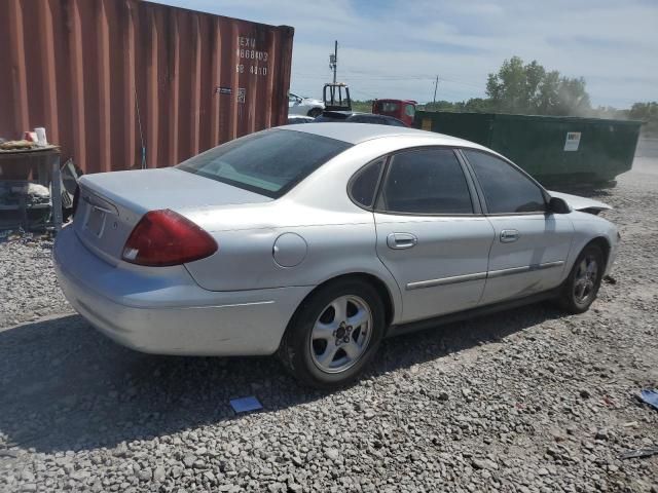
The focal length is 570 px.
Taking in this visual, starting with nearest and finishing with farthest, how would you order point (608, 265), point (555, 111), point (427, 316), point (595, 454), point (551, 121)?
point (595, 454) → point (427, 316) → point (608, 265) → point (551, 121) → point (555, 111)

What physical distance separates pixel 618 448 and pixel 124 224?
292cm

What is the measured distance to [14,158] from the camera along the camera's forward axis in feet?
19.0

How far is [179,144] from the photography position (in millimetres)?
7859

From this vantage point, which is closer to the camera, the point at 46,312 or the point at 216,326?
the point at 216,326

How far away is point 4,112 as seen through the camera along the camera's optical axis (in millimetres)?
6422

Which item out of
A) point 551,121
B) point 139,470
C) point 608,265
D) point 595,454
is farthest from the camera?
point 551,121

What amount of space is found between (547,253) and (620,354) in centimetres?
93

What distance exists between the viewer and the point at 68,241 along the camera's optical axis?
343cm

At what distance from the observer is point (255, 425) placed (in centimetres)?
301

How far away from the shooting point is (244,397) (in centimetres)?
325

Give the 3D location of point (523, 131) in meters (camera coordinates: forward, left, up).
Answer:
(12.09, -4.10, 2.41)

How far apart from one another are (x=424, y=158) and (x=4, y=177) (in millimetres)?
4868

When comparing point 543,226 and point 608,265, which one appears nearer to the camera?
point 543,226

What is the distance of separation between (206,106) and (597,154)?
397 inches

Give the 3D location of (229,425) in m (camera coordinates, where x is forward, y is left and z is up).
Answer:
(2.99, 0.52, -0.93)

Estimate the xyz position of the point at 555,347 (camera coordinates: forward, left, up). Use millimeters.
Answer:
(4379, -1728, -772)

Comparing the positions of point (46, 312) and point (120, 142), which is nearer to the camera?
point (46, 312)

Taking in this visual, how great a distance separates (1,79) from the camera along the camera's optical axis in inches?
249

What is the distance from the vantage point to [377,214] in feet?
11.3

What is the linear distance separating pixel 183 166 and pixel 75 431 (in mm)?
1864

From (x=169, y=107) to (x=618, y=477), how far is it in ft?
21.7

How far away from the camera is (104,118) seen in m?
7.02
